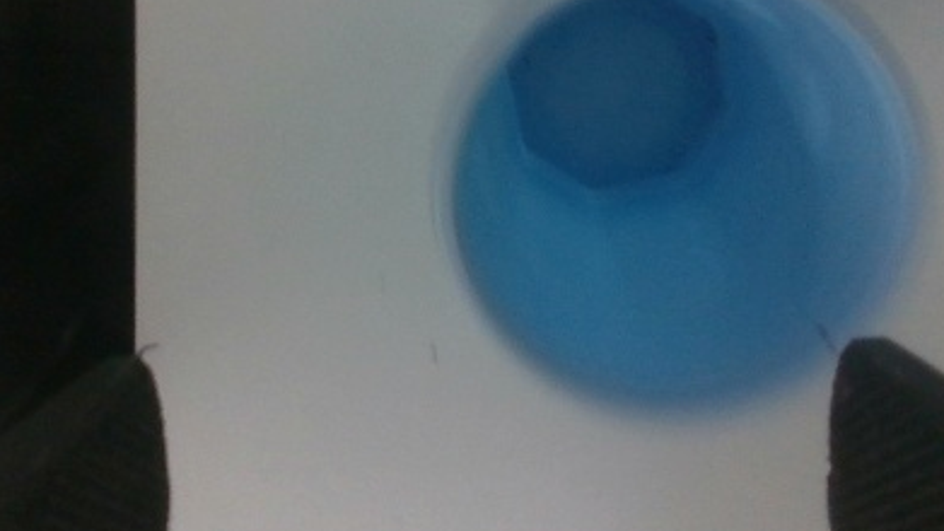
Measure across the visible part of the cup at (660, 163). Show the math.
True size ≈ 8.5 cm
Edges: (526, 29), (827, 329)
Size in pixels = sqrt((827 - 526)^2 + (329 - 29)^2) = 425 px
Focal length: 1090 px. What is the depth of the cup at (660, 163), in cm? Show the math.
Depth = focal length * true size / size in pixels = 1090 * 8.5 / 425 = 21.8 cm
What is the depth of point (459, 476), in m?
0.252
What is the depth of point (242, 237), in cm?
23.9
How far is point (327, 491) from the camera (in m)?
0.254
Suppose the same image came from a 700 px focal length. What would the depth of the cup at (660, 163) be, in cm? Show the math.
Depth = focal length * true size / size in pixels = 700 * 8.5 / 425 = 14.0 cm
